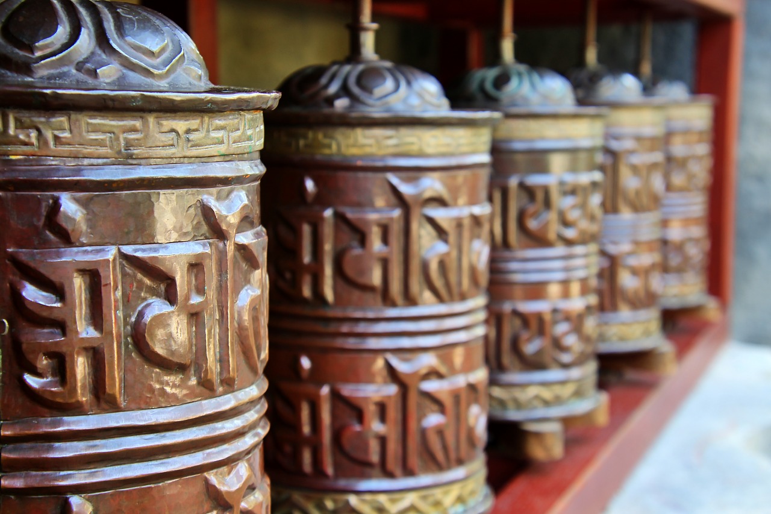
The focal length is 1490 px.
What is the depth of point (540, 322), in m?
1.577
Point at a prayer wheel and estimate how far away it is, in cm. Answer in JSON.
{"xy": [683, 184], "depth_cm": 213.3}
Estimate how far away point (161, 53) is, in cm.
108.0
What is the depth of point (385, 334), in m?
1.314
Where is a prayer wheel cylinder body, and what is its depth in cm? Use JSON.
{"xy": [377, 302], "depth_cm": 131.0}
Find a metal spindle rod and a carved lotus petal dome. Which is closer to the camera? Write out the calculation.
Metal spindle rod: pixel (646, 49), depth ≈ 224.3 cm
Carved lotus petal dome: pixel (363, 88), depth ≈ 130.9 cm
Depths: 130.9 < 224.3
Answer: carved lotus petal dome
